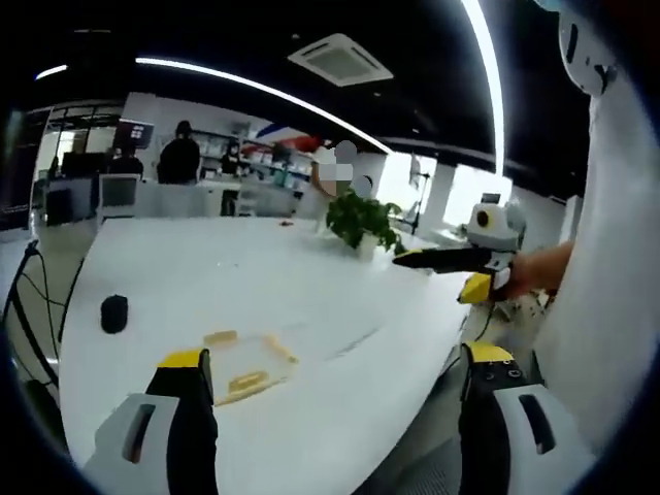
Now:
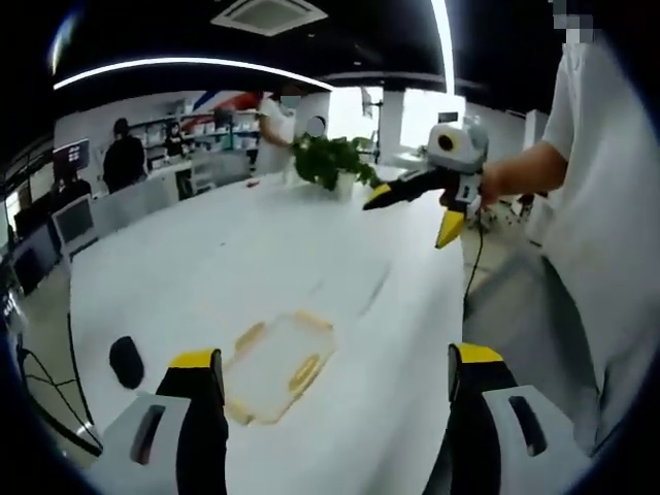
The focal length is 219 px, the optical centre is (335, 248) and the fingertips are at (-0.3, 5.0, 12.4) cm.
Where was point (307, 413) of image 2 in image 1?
[239, 417]
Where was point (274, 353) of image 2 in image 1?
[234, 360]
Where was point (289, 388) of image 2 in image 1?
[229, 387]
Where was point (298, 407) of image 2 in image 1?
[231, 408]
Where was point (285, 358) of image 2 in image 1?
[241, 367]
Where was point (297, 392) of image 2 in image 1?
[236, 395]
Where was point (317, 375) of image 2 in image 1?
[261, 391]
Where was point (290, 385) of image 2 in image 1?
[230, 384]
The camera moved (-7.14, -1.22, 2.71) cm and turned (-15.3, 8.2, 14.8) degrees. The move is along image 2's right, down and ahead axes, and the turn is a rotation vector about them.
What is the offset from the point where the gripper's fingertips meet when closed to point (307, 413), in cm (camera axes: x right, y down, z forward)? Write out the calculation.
In image 1: (239, 417)
Lens distortion: too large to triangulate
Depth ~ 20.7 cm
Right of the camera ~ -3.3 cm
Down from the camera ~ 19.8 cm
Offset = (right, down, depth) - fingertips = (-3.3, 19.8, 20.7) - (-0.3, 5.0, 12.4) = (-3.0, 14.8, 8.3) cm
Between the fingers? no
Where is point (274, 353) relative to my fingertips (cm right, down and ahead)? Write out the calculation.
In image 1: (234, 360)
Lens distortion: too large to triangulate
Depth ~ 28.1 cm
Right of the camera ~ -8.7 cm
Down from the camera ~ 15.1 cm
Offset = (right, down, depth) - fingertips = (-8.7, 15.1, 28.1) - (-0.3, 5.0, 12.4) = (-8.4, 10.1, 15.7) cm
Between the fingers? no
